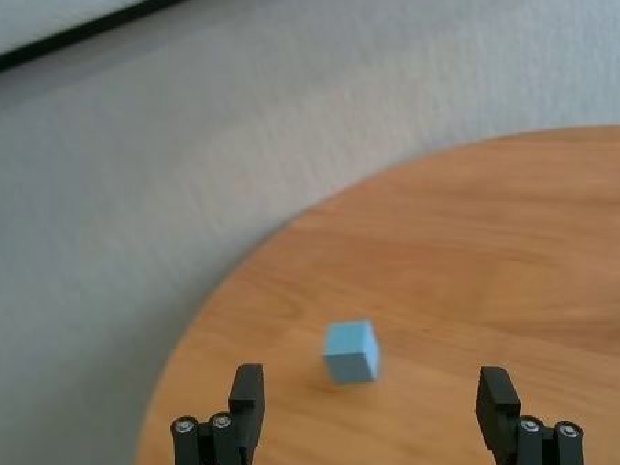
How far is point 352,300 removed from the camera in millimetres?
447

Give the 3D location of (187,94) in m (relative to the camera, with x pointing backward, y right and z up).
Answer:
(-0.503, -0.112, 0.127)

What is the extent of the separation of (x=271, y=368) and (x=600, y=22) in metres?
0.599

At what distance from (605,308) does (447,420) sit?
0.137m

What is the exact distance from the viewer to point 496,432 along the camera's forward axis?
15.0cm

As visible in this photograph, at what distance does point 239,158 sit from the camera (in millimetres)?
547

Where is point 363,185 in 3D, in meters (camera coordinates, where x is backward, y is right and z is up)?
(-0.604, 0.060, 0.053)

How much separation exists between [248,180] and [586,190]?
0.323 metres

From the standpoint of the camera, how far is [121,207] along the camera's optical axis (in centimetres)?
51.9

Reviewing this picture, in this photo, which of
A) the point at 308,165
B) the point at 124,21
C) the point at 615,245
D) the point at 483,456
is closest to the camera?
the point at 483,456

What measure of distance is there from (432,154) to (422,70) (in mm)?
93

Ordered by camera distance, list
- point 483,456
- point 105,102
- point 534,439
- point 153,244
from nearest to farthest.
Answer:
point 534,439, point 483,456, point 105,102, point 153,244

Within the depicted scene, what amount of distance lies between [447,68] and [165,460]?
485 mm

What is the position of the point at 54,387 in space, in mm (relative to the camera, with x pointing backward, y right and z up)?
(-561, -262, -159)

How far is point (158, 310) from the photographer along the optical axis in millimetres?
575

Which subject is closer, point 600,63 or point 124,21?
point 124,21

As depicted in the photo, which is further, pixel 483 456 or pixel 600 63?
pixel 600 63

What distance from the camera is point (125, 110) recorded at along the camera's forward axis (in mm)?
487

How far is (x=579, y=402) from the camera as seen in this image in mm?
305

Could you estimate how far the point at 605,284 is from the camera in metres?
0.373

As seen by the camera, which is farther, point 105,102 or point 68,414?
point 68,414

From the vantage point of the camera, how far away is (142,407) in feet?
2.009

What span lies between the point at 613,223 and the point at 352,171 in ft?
0.907
